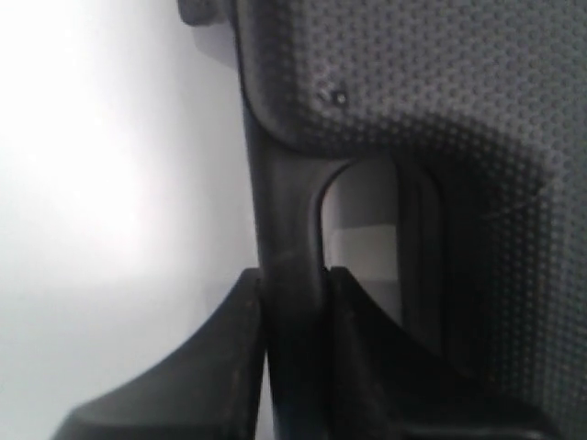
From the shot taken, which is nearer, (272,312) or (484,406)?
(484,406)

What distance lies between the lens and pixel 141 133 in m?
0.135

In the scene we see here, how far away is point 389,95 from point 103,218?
3.89 inches

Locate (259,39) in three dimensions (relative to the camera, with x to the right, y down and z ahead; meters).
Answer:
(-0.006, -0.034, 0.084)

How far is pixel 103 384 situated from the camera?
0.520 feet

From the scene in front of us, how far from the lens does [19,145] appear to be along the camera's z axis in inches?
5.26

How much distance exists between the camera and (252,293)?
0.101 m

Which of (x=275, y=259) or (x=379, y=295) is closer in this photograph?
(x=275, y=259)

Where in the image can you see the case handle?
(288,221)

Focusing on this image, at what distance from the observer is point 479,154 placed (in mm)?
89

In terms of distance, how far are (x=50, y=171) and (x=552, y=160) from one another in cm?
13.2

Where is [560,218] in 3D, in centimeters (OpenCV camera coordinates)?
(5.2, 0.0, 9.0)

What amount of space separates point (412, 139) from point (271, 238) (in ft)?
0.126

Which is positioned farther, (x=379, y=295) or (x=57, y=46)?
(x=379, y=295)

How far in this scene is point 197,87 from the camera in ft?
0.435

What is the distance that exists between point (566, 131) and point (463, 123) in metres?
0.020

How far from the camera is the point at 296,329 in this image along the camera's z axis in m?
0.109

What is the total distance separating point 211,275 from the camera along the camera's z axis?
15.0 centimetres
